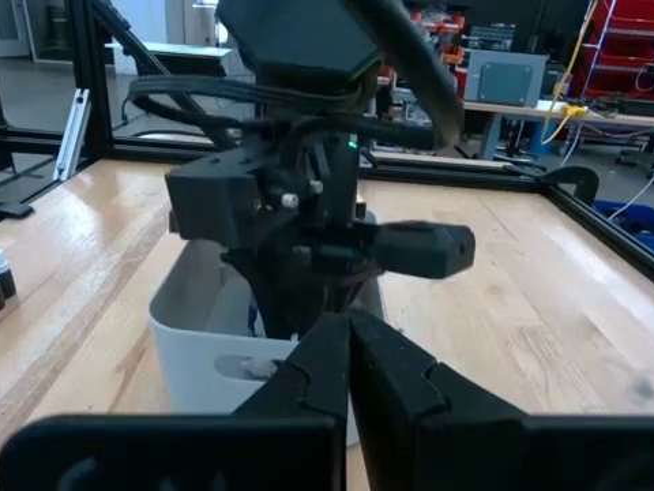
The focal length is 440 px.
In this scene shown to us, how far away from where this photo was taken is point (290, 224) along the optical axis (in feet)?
0.745

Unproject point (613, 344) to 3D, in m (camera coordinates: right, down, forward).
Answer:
(0.240, 0.083, 0.381)

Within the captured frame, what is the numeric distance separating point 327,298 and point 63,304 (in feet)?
0.818

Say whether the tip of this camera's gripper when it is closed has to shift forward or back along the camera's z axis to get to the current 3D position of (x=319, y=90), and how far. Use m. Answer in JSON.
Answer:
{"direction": "forward", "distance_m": 0.065}

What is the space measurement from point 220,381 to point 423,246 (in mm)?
127

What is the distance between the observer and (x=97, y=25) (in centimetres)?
62.4

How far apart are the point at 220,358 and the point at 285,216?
0.082 m

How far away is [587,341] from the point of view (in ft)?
1.251

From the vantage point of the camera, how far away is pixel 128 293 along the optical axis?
0.377 meters

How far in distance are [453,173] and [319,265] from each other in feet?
1.832

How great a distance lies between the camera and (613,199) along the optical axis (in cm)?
309.8

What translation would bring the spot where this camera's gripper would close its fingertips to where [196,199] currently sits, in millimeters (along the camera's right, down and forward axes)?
(-62, -39, 80)

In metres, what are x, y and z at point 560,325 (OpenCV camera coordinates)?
(0.206, 0.071, 0.400)

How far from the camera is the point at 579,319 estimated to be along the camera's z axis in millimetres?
410

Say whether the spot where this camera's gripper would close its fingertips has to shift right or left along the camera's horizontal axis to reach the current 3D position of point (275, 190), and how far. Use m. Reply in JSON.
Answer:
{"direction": "left", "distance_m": 0.028}

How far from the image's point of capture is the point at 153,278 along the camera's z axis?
40.3 cm

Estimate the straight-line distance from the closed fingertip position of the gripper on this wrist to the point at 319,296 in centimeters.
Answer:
13.0

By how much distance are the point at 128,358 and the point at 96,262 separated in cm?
15.2

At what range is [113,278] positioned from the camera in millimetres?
396

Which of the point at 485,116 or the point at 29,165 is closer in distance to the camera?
the point at 485,116

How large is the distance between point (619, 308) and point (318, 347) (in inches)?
17.81

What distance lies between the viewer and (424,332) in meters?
0.371

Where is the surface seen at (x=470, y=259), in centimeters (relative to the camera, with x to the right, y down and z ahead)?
(6.9, 0.7, 21.9)

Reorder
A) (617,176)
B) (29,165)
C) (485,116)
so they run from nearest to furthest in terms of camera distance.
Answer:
(485,116), (29,165), (617,176)

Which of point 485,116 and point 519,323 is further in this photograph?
point 485,116

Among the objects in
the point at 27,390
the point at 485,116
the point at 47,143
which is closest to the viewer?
the point at 27,390

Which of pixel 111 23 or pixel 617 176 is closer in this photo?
pixel 111 23
